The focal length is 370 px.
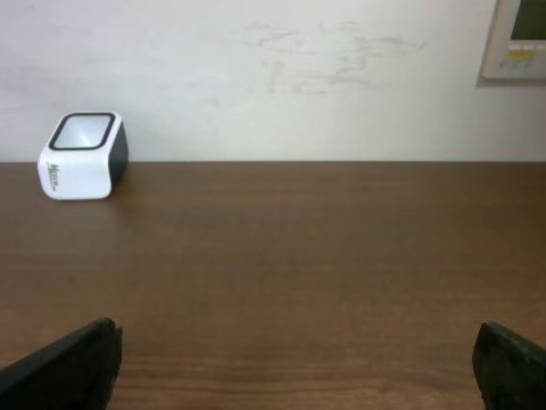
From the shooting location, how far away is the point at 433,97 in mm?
591

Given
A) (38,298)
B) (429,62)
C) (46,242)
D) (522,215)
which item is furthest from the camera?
(429,62)

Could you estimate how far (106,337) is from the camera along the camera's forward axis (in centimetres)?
9.1

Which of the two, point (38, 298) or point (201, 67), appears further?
point (201, 67)

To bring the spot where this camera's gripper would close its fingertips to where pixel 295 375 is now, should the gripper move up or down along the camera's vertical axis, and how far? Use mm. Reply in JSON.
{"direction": "down", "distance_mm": 94}

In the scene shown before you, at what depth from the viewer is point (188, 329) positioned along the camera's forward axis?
1.047 feet

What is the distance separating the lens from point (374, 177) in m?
0.587

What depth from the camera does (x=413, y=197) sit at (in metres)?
0.523

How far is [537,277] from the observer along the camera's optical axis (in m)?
0.367

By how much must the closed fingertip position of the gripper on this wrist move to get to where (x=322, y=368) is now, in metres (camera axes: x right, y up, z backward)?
(0.033, -0.091, -0.187)

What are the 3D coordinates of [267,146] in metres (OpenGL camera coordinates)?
(-0.008, 0.100, -0.635)

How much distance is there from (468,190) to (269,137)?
12.89 inches

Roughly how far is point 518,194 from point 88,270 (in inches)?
23.02

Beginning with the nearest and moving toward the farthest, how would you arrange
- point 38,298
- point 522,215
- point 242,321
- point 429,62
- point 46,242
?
point 242,321, point 38,298, point 46,242, point 522,215, point 429,62

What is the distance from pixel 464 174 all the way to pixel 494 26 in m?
0.229

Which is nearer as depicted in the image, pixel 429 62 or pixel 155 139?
pixel 429 62

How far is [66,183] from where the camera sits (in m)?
0.508

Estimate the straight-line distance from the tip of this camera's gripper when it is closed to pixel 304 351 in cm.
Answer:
22.0

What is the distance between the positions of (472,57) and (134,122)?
1.808ft

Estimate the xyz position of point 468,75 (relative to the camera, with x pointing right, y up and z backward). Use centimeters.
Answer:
(31.5, 20.8, -57.3)

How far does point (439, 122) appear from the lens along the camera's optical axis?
61.2 centimetres

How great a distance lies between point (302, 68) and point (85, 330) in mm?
548

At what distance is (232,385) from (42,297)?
0.686ft

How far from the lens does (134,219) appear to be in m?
0.479

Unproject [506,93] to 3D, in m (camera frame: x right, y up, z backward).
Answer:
(0.390, 0.185, -0.587)

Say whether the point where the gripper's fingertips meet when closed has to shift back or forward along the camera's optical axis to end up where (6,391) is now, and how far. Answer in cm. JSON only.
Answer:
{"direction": "back", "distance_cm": 3.2}

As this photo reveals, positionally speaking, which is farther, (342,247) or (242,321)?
(342,247)
